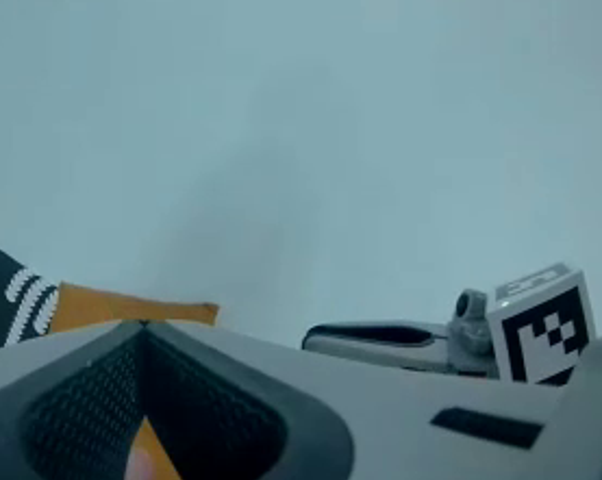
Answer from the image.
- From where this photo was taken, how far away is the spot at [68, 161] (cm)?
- 69.3 cm
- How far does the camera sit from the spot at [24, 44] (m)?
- 0.606 m
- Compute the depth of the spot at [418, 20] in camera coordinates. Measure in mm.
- 726 mm
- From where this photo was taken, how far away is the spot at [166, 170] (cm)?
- 72.6 cm
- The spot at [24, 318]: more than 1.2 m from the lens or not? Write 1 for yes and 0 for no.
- 0
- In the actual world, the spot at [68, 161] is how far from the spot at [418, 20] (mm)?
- 978 mm
